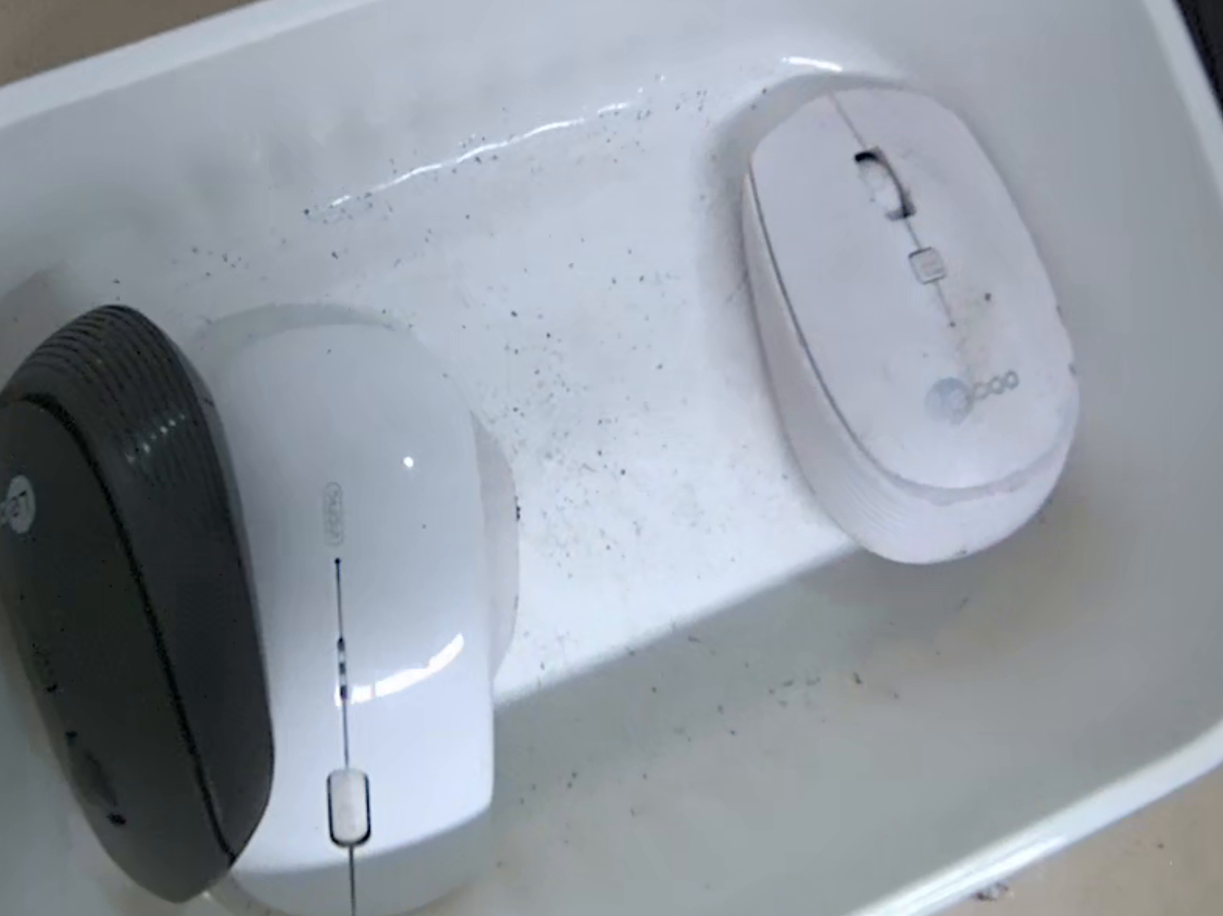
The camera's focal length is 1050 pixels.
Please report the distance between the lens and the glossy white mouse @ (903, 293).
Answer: 21.5 cm
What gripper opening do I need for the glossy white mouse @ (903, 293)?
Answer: 6.2 cm
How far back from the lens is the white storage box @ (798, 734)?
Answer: 22.8 cm
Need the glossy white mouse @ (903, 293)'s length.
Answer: 9.7 cm
